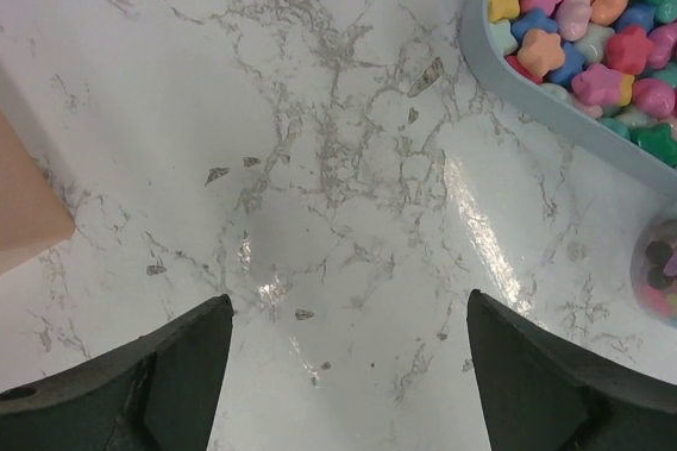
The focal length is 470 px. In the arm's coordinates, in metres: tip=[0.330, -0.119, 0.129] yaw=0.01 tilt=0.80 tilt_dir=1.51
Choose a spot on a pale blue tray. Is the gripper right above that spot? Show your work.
Pale blue tray: pixel (482, 29)
Spot straight below the gripper: (337, 263)
Gap right in the image: about 0.069 m
Gap up in the image: about 0.116 m
Image right, in the arm's axes = (cos(yaw), sin(yaw)) = (cos(0.01), sin(0.01)) = (1.000, 0.010)
Image up, in the arm's axes = (-sin(yaw), cos(yaw)) = (-0.010, 1.000)
Move = gap right * image right + gap up * image up = 0.069 * (1.000, 0.010) + 0.116 * (-0.010, 1.000) = (0.068, 0.117) m
Target = tip + move = (0.330, -0.119) + (0.068, 0.117) = (0.398, -0.002) m
Length of the move = sqrt(0.068^2 + 0.117^2) = 0.135 m
Lined up (within 0.02 m)? 0.135 >= 0.02, so no
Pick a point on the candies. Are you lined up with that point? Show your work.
Candies: pixel (608, 31)
Spot straight below the gripper: (337, 263)
Gap right in the image: about 0.143 m
Gap up in the image: about 0.124 m
Image right, in the arm's axes = (cos(yaw), sin(yaw)) = (cos(0.01), sin(0.01)) = (1.000, 0.010)
Image up, in the arm's axes = (-sin(yaw), cos(yaw)) = (-0.010, 1.000)
Move = gap right * image right + gap up * image up = 0.143 * (1.000, 0.010) + 0.124 * (-0.010, 1.000) = (0.142, 0.125) m
Target = tip + move = (0.330, -0.119) + (0.142, 0.125) = (0.472, 0.006) m
Length of the move = sqrt(0.142^2 + 0.125^2) = 0.189 m
Lined up (within 0.02 m)? 0.189 >= 0.02, so no
